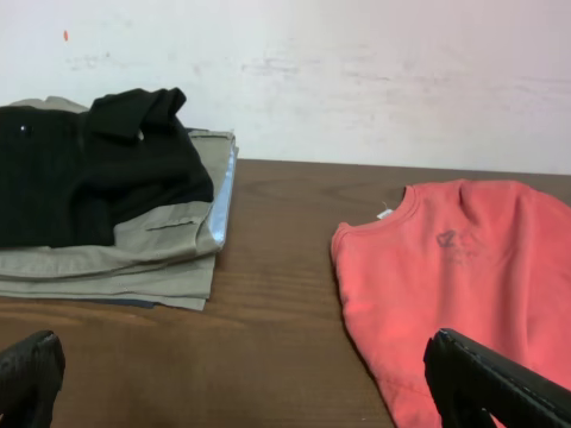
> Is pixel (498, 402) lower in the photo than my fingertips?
yes
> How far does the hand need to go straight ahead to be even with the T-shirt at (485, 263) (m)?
~0.276 metres
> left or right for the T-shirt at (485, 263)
right
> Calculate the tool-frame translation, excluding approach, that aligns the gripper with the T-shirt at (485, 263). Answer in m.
right by 0.256 metres; down by 0.155 metres
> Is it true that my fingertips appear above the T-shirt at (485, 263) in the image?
no
